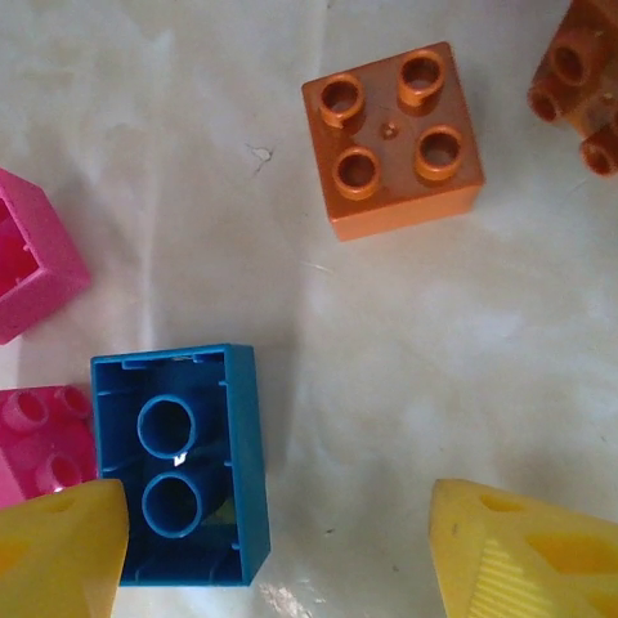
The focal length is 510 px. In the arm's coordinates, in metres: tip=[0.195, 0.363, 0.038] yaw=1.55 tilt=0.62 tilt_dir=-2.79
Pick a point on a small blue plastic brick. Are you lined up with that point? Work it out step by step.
Small blue plastic brick: at (177, 411)
Spot straight below the gripper: (306, 477)
Offset right in the picture ≈ -0.028 m
Offset up in the picture ≈ 0.015 m
Picture right, in the arm's axes = (cos(yaw), sin(yaw)) = (cos(1.55), sin(1.55)) = (0.021, 1.000)
Picture up, in the arm's axes = (-sin(yaw), cos(yaw)) = (-1.000, 0.021)
Move = offset right × picture right + offset up × picture up = -0.028 × (0.021, 1.000) + 0.015 × (-1.000, 0.021) = (-0.016, -0.028) m
Target = tip + move = (0.195, 0.363) + (-0.016, -0.028) = (0.179, 0.335) m
Length of the move = √((-0.016)² + (-0.028)²) = 0.032 m
Lined up (within 0.02 m)? 0.032 ≥ 0.02, so no
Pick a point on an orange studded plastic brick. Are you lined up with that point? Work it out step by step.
Orange studded plastic brick: at (392, 129)
Spot straight below the gripper: (306, 477)
Offset right in the picture ≈ 0.021 m
Offset up in the picture ≈ 0.073 m
Picture right, in the arm's axes = (cos(yaw), sin(yaw)) = (cos(1.55), sin(1.55)) = (0.021, 1.000)
Picture up, in the arm's axes = (-sin(yaw), cos(yaw)) = (-1.000, 0.021)
Move = offset right × picture right + offset up × picture up = 0.021 × (0.021, 1.000) + 0.073 × (-1.000, 0.021) = (-0.073, 0.023) m
Target = tip + move = (0.195, 0.363) + (-0.073, 0.023) = (0.122, 0.386) m
Length of the move = √((-0.073)² + 0.023²) = 0.077 m
Lined up (within 0.02 m)? 0.077 ≥ 0.02, so no
